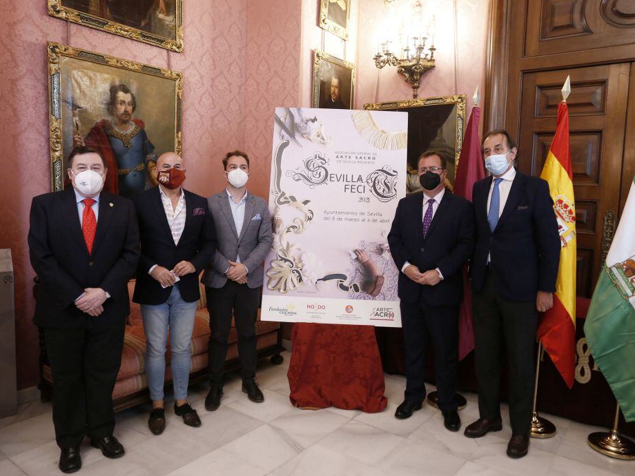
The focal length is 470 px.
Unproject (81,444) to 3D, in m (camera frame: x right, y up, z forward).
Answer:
(-1.35, -1.19, 2.75)

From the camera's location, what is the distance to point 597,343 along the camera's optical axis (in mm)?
2736

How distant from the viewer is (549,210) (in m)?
2.60

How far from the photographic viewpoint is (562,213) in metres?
2.87

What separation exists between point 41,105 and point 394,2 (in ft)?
10.4

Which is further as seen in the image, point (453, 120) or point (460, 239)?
point (453, 120)

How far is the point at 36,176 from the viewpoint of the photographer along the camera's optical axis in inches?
127

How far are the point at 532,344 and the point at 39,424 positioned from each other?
9.99ft

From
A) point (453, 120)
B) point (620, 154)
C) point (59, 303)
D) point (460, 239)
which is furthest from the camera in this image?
point (453, 120)

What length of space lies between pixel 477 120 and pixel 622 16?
1354 mm

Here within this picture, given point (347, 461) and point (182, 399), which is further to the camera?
point (182, 399)

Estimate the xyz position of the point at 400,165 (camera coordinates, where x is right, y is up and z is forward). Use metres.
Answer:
(0.54, 0.47, 3.02)

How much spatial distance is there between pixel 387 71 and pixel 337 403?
3.15 metres

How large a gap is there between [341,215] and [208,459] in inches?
63.7

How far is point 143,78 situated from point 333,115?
1.67 meters

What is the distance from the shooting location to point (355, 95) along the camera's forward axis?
486cm

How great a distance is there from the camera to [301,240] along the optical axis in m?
3.07

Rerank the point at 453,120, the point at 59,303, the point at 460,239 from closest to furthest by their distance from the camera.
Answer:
the point at 59,303 → the point at 460,239 → the point at 453,120

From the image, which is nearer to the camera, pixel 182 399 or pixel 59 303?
pixel 59 303

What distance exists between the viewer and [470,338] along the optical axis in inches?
131

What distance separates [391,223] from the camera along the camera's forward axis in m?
3.05

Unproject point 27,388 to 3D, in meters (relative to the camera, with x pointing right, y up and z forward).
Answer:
(-1.98, -1.03, 3.29)

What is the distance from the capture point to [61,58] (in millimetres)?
3232
